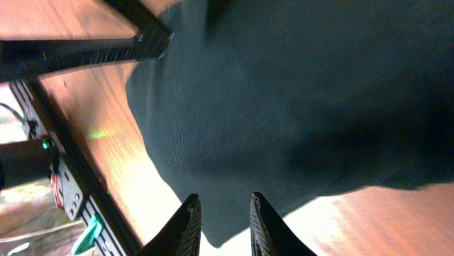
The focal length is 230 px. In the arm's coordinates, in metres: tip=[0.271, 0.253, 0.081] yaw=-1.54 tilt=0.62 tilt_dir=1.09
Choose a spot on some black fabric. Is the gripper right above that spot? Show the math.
Black fabric: pixel (291, 102)
Where the gripper would land: (283, 165)
Gap right in the picture ≈ 0.003 m
Gap up in the picture ≈ 0.043 m
Picture right, in the arm's axes = (cos(yaw), sin(yaw)) = (cos(-1.54), sin(-1.54)) = (0.031, -1.000)
Picture up, in the arm's axes = (-sin(yaw), cos(yaw)) = (1.000, 0.031)
Move = gap right × picture right + gap up × picture up = 0.003 × (0.031, -1.000) + 0.043 × (1.000, 0.031) = (0.043, -0.002) m
Target = tip + move = (0.271, 0.253) + (0.043, -0.002) = (0.314, 0.251) m
Length of the move = √(0.043² + (-0.002)²) = 0.043 m
Lined up (within 0.02 m)? 0.043 ≥ 0.02, so no
